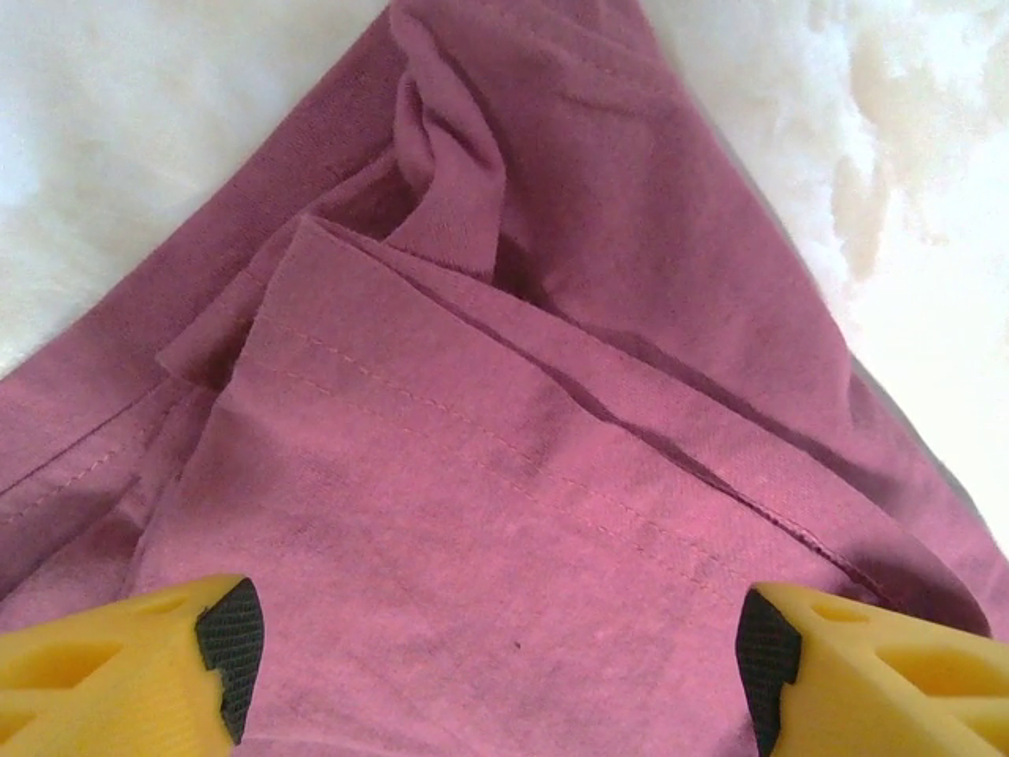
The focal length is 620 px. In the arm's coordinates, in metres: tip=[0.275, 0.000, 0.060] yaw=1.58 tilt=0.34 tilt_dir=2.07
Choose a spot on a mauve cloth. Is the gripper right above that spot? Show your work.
Mauve cloth: at (484, 374)
Going straight down, the gripper lands at: (438, 485)
Error right in the image ≈ 0.010 m
Error up in the image ≈ 0.024 m
Image right, in the arm's axes = (cos(yaw), sin(yaw)) = (cos(1.58), sin(1.58)) = (-0.009, 1.000)
Image up, in the arm's axes = (-sin(yaw), cos(yaw)) = (-1.000, -0.009)
Move = error right · image right + error up · image up = 0.010 · (-0.009, 1.000) + 0.024 · (-1.000, -0.009) = (-0.024, 0.010) m
Goal = tip + move = (0.275, 0.000) + (-0.024, 0.010) = (0.251, 0.010) m
Distance to move = √((-0.024)² + 0.010²) = 0.026 m
Lined up (within 0.02 m)? 0.026 ≥ 0.02, so no
